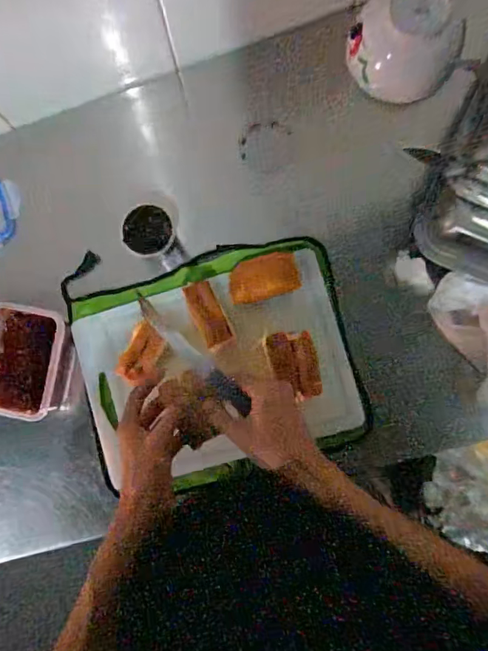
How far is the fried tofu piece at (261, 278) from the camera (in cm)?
60.2
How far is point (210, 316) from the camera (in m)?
0.57
